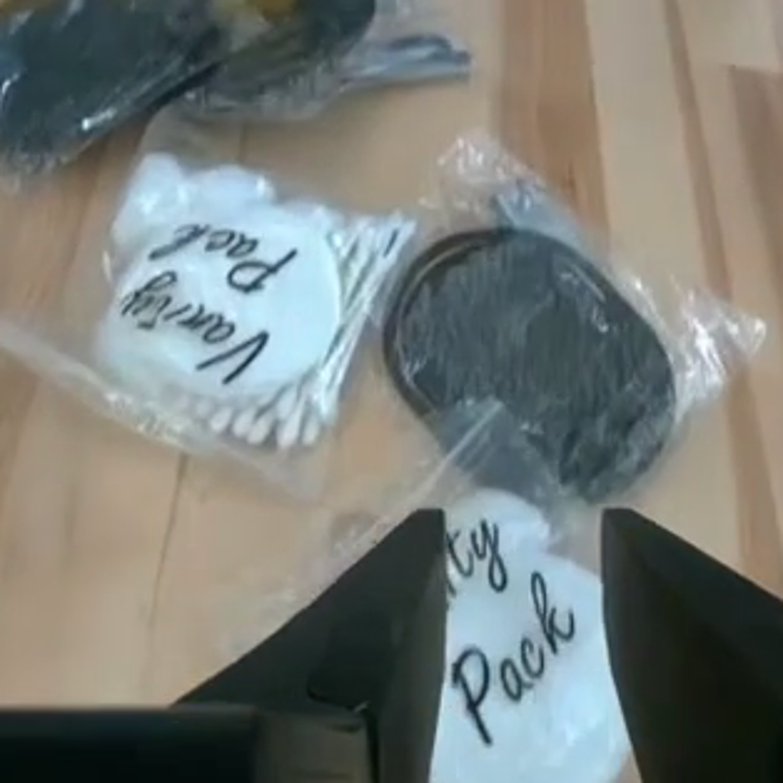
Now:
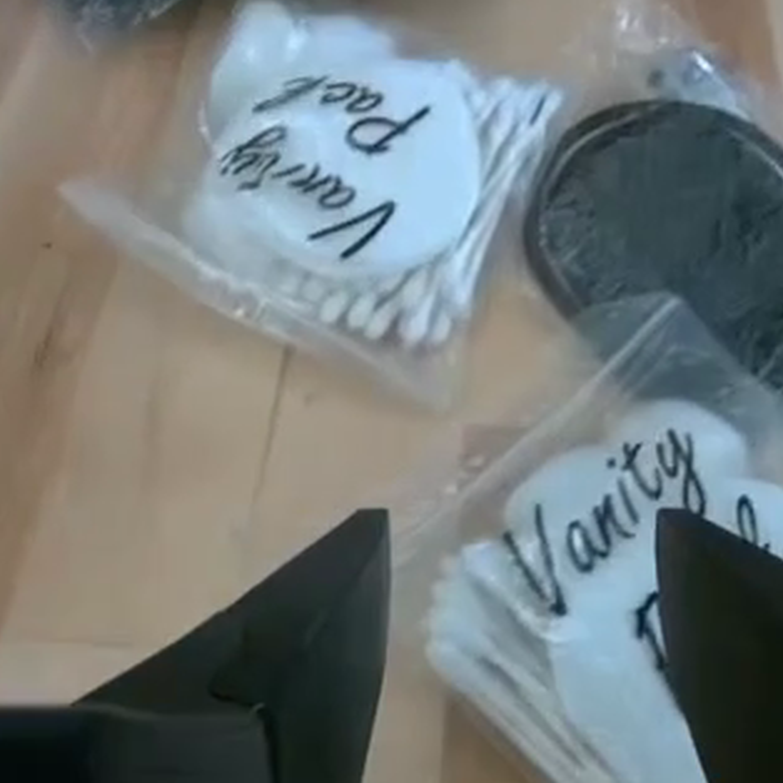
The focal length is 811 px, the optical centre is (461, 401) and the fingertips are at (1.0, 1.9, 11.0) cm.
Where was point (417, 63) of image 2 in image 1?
[287, 211]
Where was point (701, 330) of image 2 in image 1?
[518, 430]
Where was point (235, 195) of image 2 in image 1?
[134, 333]
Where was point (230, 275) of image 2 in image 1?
[132, 397]
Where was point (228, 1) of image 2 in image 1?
[129, 147]
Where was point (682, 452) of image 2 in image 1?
[489, 538]
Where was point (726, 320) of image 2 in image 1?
[541, 420]
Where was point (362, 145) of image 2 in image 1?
[240, 286]
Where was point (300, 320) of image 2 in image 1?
[192, 432]
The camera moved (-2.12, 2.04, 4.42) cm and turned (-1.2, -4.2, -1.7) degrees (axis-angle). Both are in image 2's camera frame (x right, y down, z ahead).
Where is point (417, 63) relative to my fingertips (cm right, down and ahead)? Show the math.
Same point in image 1: (287, 211)
Lens distortion: small
With the camera's turn undone = (287, 211) rotated by (1.2, 4.2, 1.7) degrees = (353, 191)
Shift in y = 191 − 63 = 128 px
Pixels from centre = 191 − 401 = -210 px
Depth = (focal length × move down − pixels from centre × move ahead) ÷ shift = (811 × 2.04 − (-210) × 4.42) ÷ 128 = (1654.44 − (-928.2)) ÷ 128 = 2582.64 ÷ 128 = 20.2 cm
Right of the camera = (x − centre x) × depth ÷ focal length = (417 − 461) × 20.2 ÷ 811 = -1.1 cm
Down from the camera = (y − centre y) × depth ÷ focal length = (63 − 401) × 20.2 ÷ 811 = -8.4 cm
Offset = (right, down, depth) − fingertips = (-1.1, -8.4, 20.2) − (1.0, 1.9, 11.0) = (-2.1, -10.3, 9.2) cm
Would closing now pinch that exact spot? no
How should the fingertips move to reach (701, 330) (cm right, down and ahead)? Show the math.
Same point in image 1: (518, 430)
Lens distortion: small
With the camera's turn undone = (518, 430) rotated by (1.2, 4.2, 1.7) degrees = (577, 416)
Shift in x = 577 − 701 = -124 px
Pixels from centre = 577 − 461 = 116 px
Depth = (focal length × move right − pixels from centre × move ahead) ÷ shift = (811 × (-2.12) − 116 × 4.42) ÷ (-124) = (-1719.32 − 512.72) ÷ (-124) = -2232.04 ÷ (-124) = 18.0 cm
Right of the camera = (x − centre x) × depth ÷ focal length = (701 − 461) × 18.0 ÷ 811 = 5.3 cm
Down from the camera = (y − centre y) × depth ÷ focal length = (330 − 401) × 18.0 ÷ 811 = -1.6 cm
Offset = (right, down, depth) − fingertips = (5.3, -1.6, 18.0) − (1.0, 1.9, 11.0) = (4.3, -3.5, 7.0) cm
Would closing now pinch that exact spot? no
